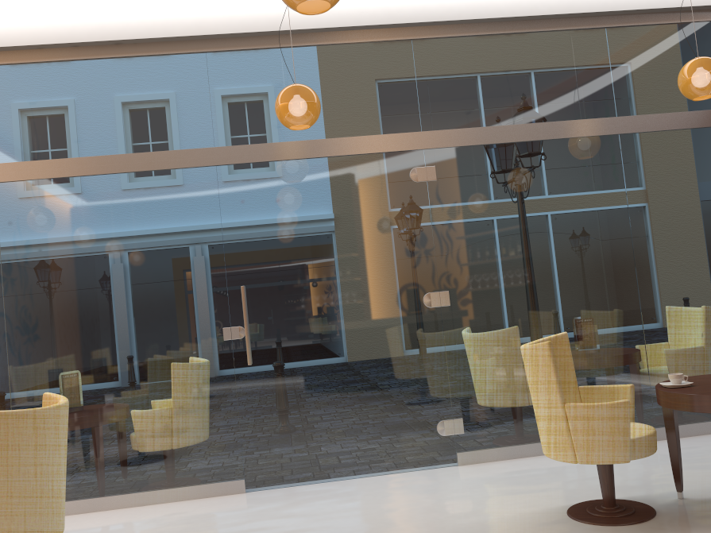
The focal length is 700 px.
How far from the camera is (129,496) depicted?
17.0ft

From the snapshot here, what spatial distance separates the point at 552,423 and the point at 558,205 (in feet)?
7.68

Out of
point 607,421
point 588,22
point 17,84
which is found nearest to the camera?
point 607,421

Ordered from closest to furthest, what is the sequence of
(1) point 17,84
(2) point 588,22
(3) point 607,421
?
(3) point 607,421, (1) point 17,84, (2) point 588,22

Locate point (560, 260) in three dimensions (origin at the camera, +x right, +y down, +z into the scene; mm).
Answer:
(1648, -51, 5684)

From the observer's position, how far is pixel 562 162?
226 inches

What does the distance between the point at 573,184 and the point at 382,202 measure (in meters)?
1.57

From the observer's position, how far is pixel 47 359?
205 inches

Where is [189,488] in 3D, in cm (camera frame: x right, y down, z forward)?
(-124, 166, 524)

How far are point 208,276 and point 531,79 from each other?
304 centimetres

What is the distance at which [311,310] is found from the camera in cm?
544

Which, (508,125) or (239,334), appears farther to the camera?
(508,125)

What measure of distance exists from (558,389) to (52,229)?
149 inches

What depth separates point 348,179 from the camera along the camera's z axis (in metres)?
5.54

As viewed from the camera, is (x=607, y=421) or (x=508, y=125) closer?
(x=607, y=421)

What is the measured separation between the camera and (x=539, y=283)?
5651 mm

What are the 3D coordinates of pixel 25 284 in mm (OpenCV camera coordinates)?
(-2460, 136, 5218)

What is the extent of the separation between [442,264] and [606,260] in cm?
136

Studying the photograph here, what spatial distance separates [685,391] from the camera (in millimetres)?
3805

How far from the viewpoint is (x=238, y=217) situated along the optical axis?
5425 mm

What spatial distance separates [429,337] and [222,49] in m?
2.77

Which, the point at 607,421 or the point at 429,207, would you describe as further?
the point at 429,207

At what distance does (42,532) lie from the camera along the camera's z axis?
325 cm
